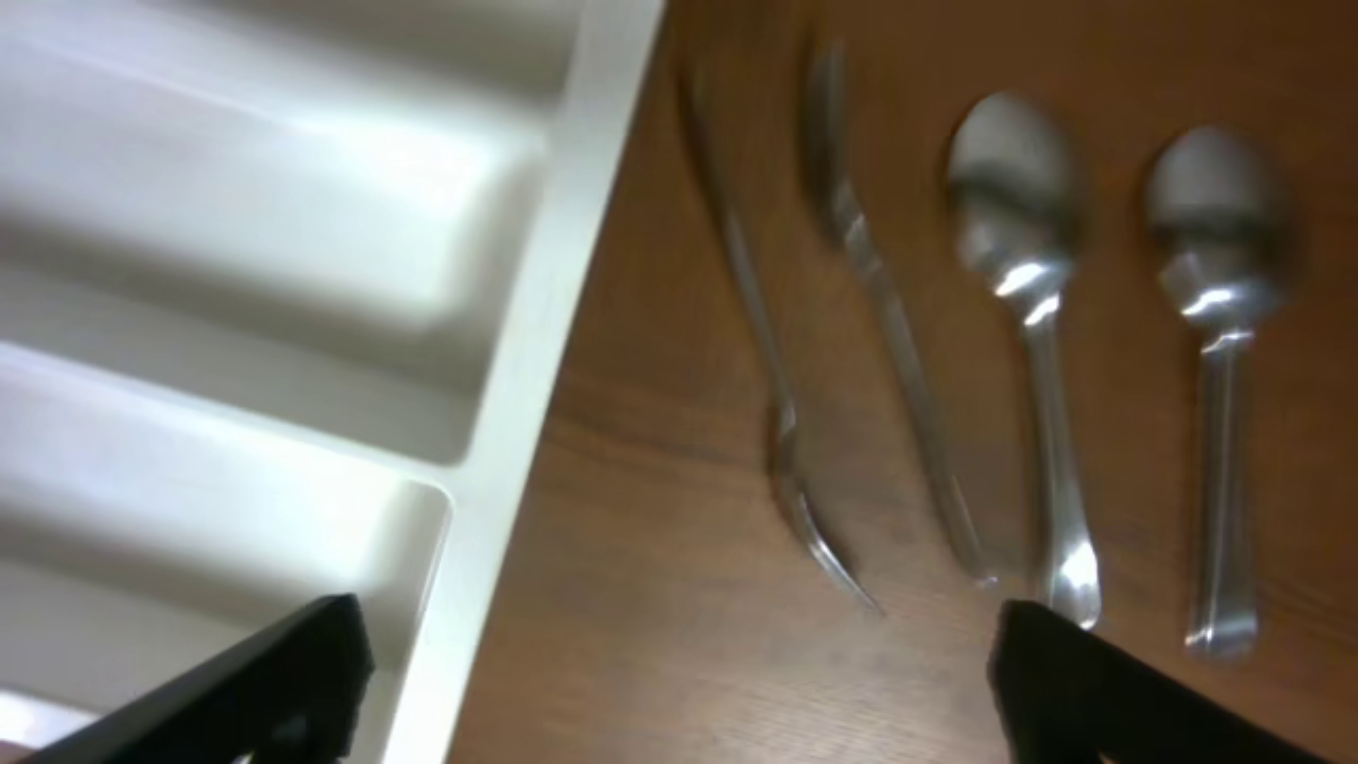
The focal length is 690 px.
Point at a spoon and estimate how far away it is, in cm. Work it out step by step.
Position in the image: (1214, 204)
Edges: (1207, 127), (1253, 643)
Apparent size = √((1253 − 1207)² + (643 − 127)²) = 518 px
True size ≈ 19.1 cm
Distance = focal length × true size ÷ apparent size = 690 × 19.1 ÷ 518 = 25.4 cm
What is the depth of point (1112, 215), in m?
0.240
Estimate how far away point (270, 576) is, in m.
0.245
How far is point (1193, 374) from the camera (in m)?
0.247
